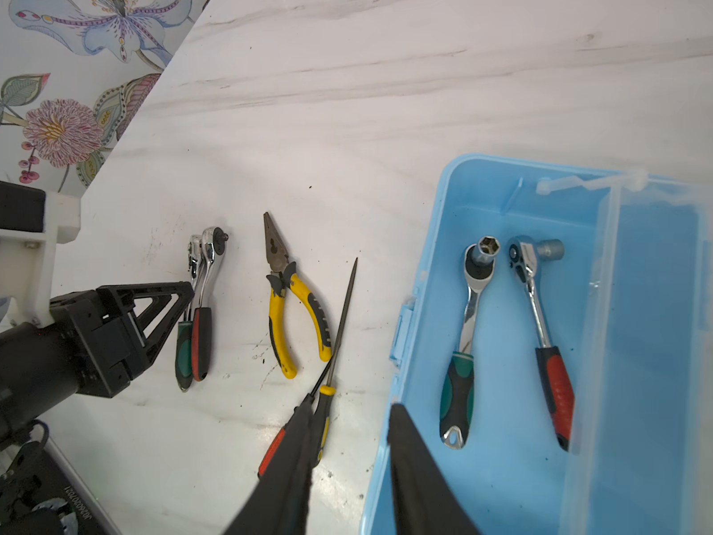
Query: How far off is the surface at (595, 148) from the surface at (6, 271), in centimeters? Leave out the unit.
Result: 46.5
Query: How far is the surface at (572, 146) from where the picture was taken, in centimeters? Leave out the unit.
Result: 27.8
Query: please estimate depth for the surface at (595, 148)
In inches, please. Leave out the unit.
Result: 10.8
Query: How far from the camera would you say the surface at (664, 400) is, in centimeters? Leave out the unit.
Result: 22.8
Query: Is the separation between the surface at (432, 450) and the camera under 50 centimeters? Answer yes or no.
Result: Yes
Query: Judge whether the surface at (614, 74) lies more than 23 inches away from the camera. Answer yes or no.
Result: No
